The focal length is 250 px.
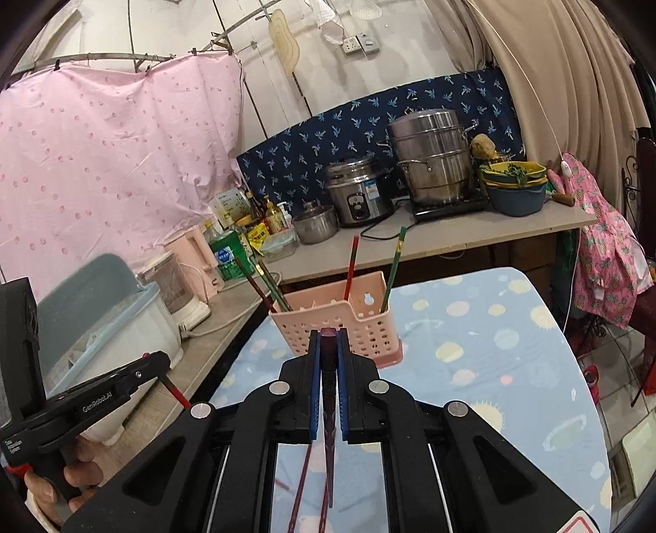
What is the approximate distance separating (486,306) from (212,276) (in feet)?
2.675

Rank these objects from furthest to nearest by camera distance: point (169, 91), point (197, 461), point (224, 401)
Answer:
point (169, 91) > point (224, 401) > point (197, 461)

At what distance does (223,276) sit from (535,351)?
0.945 meters

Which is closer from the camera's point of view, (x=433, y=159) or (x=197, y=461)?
(x=197, y=461)

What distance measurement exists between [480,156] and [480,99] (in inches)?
13.38

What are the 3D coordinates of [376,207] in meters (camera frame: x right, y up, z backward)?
(0.178, 0.263, -0.945)

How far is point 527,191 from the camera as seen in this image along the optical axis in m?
0.545

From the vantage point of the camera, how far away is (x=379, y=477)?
23.4 cm

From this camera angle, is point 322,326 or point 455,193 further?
point 455,193

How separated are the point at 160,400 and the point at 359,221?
87.6 cm

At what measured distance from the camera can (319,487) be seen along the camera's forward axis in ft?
0.799

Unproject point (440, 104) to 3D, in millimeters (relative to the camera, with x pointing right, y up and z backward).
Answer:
(490, 763, -864)

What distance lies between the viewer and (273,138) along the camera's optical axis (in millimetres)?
1139

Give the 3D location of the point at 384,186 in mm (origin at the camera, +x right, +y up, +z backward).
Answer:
(217, 354, -949)

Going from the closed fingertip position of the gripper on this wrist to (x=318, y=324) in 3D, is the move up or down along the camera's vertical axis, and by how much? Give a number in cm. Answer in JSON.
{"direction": "down", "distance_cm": 3.6}

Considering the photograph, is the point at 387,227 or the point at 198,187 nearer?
the point at 387,227

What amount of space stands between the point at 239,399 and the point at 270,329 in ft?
0.730

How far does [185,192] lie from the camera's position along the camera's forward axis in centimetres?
93.1

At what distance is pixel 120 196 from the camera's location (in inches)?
24.06

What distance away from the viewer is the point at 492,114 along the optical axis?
75.7 cm

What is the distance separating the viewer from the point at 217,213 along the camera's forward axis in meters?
1.147

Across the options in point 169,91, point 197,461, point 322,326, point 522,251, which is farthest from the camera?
point 169,91

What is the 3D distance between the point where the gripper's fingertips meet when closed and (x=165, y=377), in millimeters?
156

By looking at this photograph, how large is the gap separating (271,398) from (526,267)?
920 mm

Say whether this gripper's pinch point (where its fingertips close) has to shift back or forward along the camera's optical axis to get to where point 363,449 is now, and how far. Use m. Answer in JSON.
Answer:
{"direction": "forward", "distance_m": 0.149}

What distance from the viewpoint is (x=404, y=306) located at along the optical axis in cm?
52.5

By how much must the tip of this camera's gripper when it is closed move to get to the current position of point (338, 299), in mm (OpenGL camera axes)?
(13, -4, -296)
